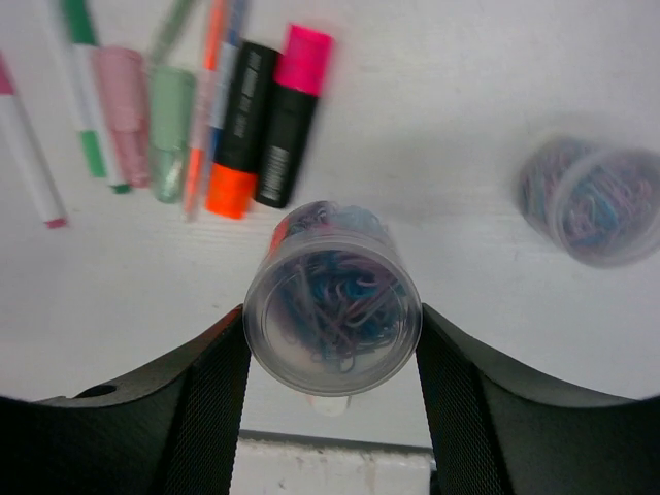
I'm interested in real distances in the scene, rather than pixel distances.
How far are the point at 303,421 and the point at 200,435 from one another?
0.858 feet

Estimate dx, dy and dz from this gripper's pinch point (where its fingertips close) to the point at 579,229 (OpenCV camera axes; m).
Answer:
(0.123, -0.030, 0.054)

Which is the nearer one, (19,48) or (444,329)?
(444,329)

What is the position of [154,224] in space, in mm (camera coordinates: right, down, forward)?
(-131, -21, 287)

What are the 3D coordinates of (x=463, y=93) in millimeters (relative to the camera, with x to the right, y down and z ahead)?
(71, -91, 229)

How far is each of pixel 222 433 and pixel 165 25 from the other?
0.242 meters

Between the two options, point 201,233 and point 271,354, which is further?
point 201,233

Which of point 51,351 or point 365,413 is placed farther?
point 51,351

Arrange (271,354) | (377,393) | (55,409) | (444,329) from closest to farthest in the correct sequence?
(55,409) < (444,329) < (271,354) < (377,393)

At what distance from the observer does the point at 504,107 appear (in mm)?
229

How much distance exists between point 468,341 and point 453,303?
18.0cm

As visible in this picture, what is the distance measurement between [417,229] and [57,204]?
25.6cm

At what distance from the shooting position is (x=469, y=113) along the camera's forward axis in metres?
0.232

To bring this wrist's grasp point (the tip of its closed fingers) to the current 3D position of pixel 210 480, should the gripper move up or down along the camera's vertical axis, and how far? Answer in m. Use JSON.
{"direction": "down", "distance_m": 0.032}

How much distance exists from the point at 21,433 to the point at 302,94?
0.218m

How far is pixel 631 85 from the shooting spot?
8.50 inches

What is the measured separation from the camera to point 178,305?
1.006 ft

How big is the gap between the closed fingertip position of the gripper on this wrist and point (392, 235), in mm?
123

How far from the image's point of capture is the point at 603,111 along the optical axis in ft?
0.728

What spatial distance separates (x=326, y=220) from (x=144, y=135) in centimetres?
17.8

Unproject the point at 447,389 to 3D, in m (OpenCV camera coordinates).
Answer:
(0.026, 0.032, 0.095)

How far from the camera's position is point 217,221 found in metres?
0.279

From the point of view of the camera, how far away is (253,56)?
0.753 feet

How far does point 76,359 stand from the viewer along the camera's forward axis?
341 mm

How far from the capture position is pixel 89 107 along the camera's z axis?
258 mm

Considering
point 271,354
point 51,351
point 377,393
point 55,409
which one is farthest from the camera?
point 51,351

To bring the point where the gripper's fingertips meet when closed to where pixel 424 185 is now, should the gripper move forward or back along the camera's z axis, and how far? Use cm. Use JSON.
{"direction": "forward", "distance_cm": 10.0}
